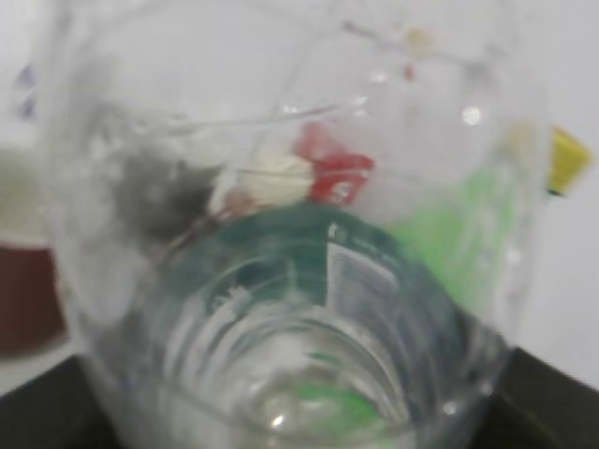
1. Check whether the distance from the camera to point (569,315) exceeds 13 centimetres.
Yes.
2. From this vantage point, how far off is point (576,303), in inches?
12 inches.
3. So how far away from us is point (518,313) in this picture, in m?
0.31 metres.
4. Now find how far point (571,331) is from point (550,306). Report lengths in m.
0.02 metres.
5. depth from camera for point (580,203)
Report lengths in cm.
29 centimetres.
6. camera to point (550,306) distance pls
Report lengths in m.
0.30 metres.
